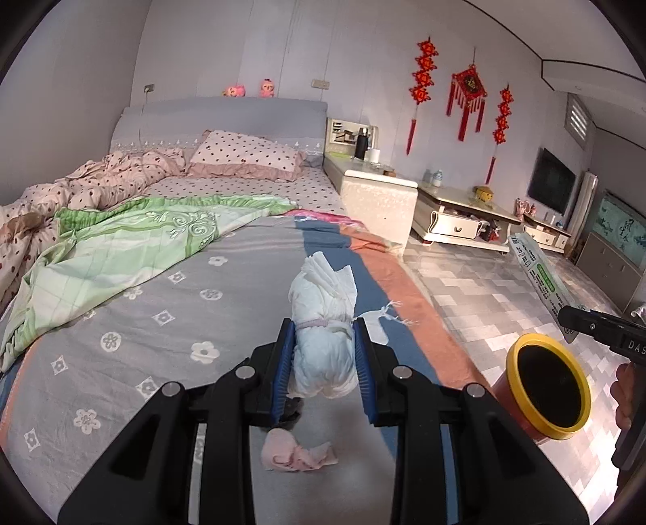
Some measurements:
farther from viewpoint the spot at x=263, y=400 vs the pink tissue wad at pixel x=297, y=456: pink tissue wad at pixel x=297, y=456
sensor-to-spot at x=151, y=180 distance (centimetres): 119.3
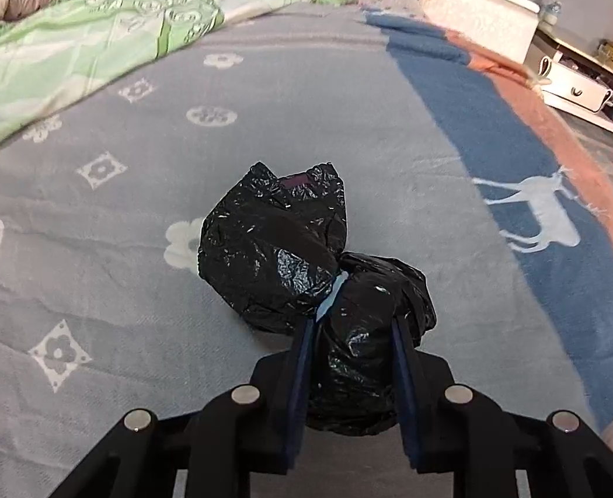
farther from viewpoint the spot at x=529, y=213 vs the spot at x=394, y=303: spot at x=529, y=213
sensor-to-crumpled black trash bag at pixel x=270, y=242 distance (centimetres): 14.0
